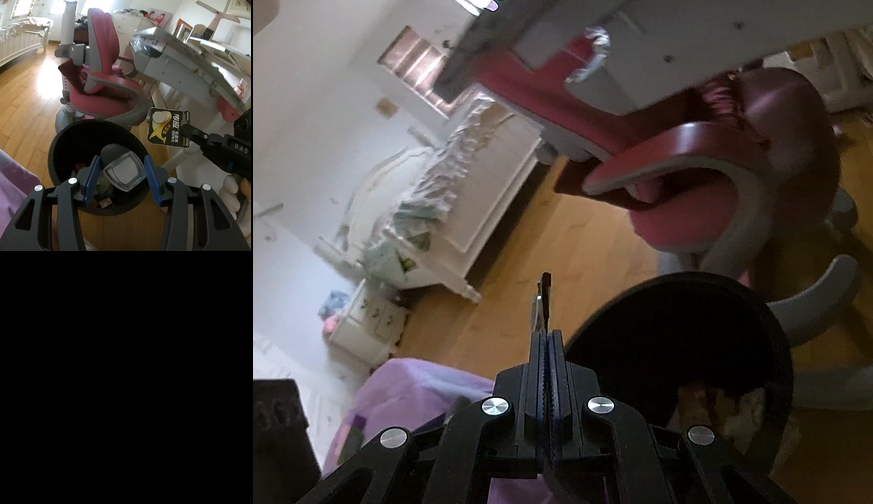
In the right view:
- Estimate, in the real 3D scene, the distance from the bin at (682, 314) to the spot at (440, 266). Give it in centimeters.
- 163.4 cm
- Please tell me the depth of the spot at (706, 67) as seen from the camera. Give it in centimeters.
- 21.3 cm
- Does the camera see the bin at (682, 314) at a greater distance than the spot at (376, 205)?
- No
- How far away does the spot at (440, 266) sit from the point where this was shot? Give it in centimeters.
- 178.9 cm
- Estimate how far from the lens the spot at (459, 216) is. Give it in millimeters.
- 1930 mm
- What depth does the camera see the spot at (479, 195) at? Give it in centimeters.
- 205.3 cm
